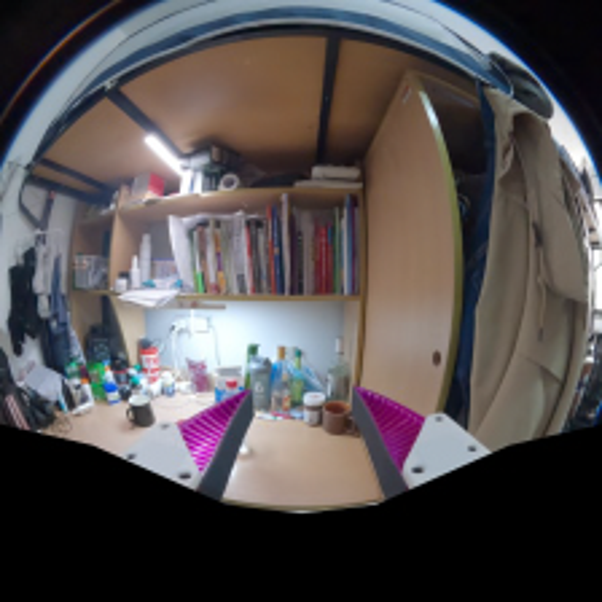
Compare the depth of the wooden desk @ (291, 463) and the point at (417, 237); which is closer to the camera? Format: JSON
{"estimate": "point at (417, 237)"}

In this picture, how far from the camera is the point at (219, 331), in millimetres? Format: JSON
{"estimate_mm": 1170}

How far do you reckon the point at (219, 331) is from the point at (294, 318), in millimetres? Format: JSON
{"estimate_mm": 402}

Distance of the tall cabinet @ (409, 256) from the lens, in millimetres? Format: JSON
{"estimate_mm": 440}

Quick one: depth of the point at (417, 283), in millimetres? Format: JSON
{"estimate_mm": 408}

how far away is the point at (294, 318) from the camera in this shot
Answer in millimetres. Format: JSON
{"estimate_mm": 1183}

